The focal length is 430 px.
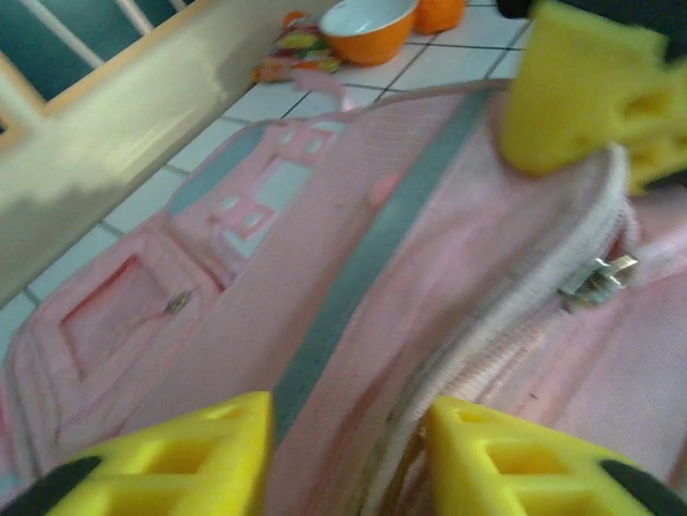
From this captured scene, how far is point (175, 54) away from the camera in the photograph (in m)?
0.523

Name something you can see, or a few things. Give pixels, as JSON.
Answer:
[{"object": "fabric", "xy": [322, 247]}]

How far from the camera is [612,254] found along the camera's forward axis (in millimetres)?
98

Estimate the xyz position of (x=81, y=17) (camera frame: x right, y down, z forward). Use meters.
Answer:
(-0.271, -0.252, 0.437)

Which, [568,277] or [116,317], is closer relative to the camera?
[568,277]

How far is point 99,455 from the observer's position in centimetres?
6.5

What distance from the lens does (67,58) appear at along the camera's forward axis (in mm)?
438

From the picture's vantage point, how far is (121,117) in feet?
1.625

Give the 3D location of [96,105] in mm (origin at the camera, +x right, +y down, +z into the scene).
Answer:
(-274, -172, 470)

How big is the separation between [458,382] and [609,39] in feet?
0.262

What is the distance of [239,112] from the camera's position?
1.797 ft

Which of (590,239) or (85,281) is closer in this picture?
(590,239)

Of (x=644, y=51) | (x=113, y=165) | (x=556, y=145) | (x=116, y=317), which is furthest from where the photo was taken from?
(x=113, y=165)

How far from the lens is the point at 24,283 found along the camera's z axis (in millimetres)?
447

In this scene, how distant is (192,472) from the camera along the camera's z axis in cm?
7.2

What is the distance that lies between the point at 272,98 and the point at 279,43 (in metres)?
0.083

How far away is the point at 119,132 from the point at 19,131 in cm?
9.9
